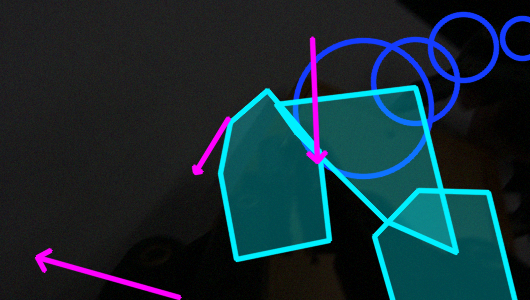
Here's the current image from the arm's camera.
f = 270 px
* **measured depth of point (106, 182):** 10.9 centimetres
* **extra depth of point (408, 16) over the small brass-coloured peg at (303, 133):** 27.4 centimetres
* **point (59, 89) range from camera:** 11.9 centimetres
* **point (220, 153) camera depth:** 13.8 centimetres
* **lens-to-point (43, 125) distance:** 10.9 centimetres
